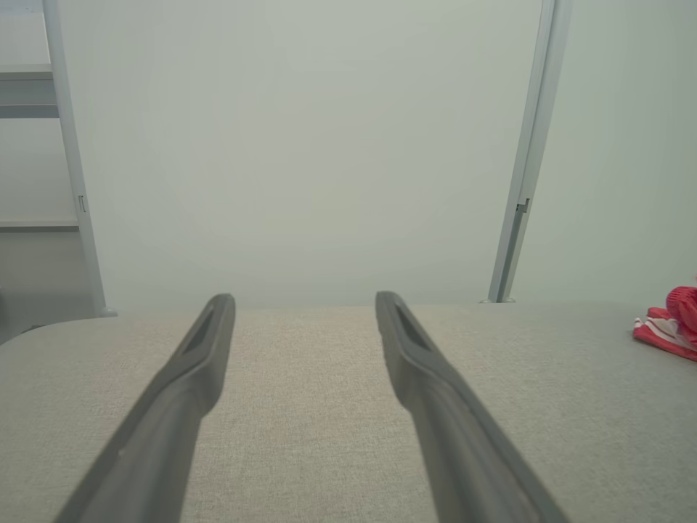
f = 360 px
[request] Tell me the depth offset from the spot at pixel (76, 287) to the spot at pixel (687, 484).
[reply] -130 centimeters
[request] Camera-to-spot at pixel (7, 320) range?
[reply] 127 centimeters
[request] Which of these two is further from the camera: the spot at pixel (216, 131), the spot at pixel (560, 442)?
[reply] the spot at pixel (216, 131)
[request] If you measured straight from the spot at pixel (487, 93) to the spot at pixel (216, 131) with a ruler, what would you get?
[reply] 59 centimeters
